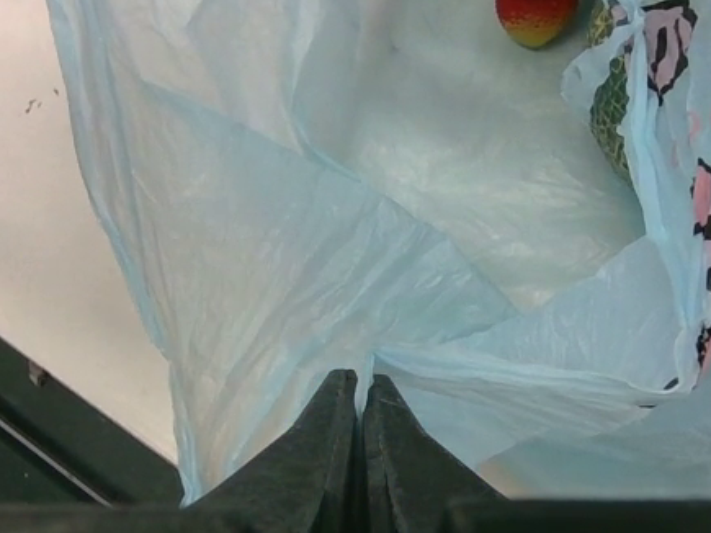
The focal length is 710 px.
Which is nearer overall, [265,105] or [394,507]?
[394,507]

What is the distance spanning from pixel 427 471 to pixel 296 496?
0.058ft

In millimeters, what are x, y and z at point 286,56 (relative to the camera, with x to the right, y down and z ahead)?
(-31, -94, 325)

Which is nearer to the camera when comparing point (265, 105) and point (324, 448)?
point (324, 448)

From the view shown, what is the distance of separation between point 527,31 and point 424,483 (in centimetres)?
27.9

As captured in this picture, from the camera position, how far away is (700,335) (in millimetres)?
141

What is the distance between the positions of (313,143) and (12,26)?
0.215 meters

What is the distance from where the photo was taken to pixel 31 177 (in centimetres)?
38.1

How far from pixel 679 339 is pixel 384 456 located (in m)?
0.083

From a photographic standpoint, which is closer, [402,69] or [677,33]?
[677,33]

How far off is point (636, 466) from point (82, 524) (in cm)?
26.0

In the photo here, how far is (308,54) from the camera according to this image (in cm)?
33.0

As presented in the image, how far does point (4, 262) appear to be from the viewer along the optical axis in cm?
36.9

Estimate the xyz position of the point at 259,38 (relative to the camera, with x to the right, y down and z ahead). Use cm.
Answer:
(-4.2, -10.1, 32.0)

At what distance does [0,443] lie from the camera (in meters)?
0.338

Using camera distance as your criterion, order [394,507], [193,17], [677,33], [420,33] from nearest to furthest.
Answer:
[394,507]
[677,33]
[193,17]
[420,33]

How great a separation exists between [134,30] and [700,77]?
0.224 meters

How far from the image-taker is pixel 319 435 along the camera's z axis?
0.102 m

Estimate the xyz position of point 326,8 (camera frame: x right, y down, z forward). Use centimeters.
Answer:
(-1.3, -11.9, 33.6)

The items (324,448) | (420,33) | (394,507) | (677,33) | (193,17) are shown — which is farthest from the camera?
(420,33)

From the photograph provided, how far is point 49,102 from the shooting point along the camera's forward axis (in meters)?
0.392

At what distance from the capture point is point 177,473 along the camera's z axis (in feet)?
1.036

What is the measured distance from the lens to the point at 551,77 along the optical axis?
0.328m
